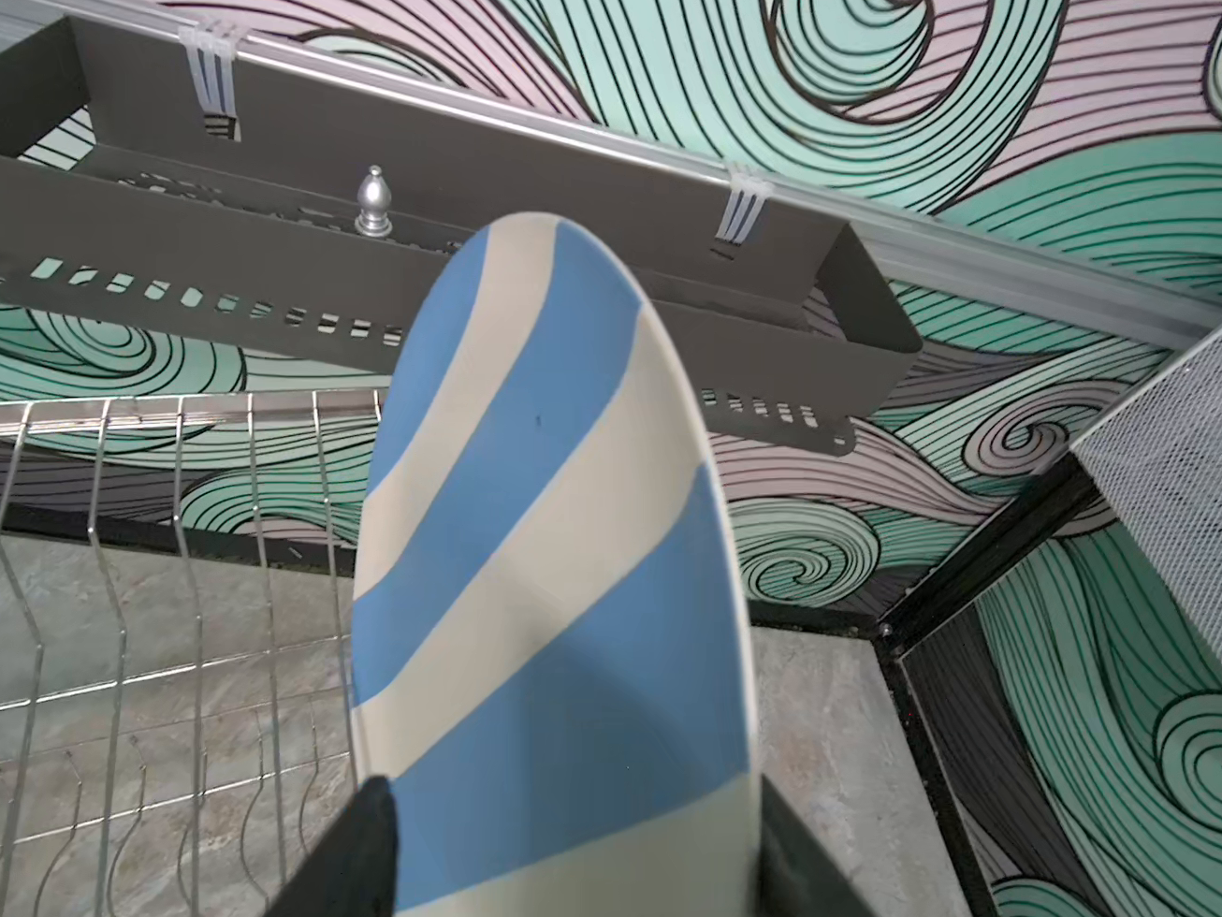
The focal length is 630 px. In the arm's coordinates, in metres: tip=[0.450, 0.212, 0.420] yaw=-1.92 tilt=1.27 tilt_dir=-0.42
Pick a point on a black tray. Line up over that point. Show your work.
Black tray: pixel (238, 185)
Going straight down, the gripper lands at: (504, 879)
Gap right in the picture ~ -0.153 m
Gap up in the picture ~ 0.297 m
Picture right, in the arm's axes = (cos(yaw), sin(yaw)) = (cos(-1.92), sin(-1.92)) = (-0.342, -0.940)
Picture up, in the arm's axes = (-sin(yaw), cos(yaw)) = (0.940, -0.342)
Move = gap right * picture right + gap up * picture up = -0.153 * (-0.342, -0.940) + 0.297 * (0.940, -0.342) = (0.332, 0.042) m
Goal = tip + move = (0.450, 0.212) + (0.332, 0.042) = (0.782, 0.254) m
Distance to move = sqrt(0.332**2 + 0.042**2) = 0.335 m
Lined up to begin with (within 0.02 m)? 0.335 >= 0.02, so no
